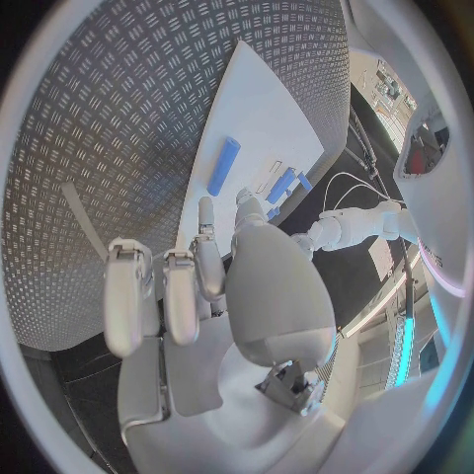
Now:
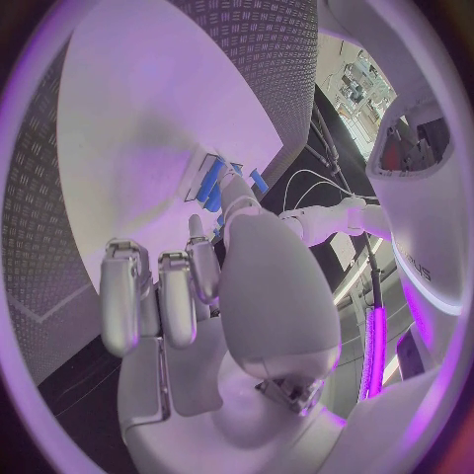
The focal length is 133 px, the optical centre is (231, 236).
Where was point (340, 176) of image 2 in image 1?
[378, 179]
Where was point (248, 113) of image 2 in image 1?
[300, 128]
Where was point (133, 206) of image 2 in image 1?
[222, 190]
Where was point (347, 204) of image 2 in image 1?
[383, 208]
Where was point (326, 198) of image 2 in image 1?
[364, 201]
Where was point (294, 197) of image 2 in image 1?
[334, 198]
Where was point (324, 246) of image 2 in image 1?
[362, 252]
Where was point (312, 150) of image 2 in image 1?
[351, 153]
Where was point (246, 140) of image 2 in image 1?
[297, 148]
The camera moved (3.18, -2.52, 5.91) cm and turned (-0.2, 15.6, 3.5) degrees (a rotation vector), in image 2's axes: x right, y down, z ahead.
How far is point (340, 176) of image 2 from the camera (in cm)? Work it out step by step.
In image 1: (378, 179)
Lens distortion: too large to triangulate
Depth ≈ 53.2 cm
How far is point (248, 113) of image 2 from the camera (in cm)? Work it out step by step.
In image 1: (300, 128)
Lens distortion: too large to triangulate
Depth ≈ 13.3 cm
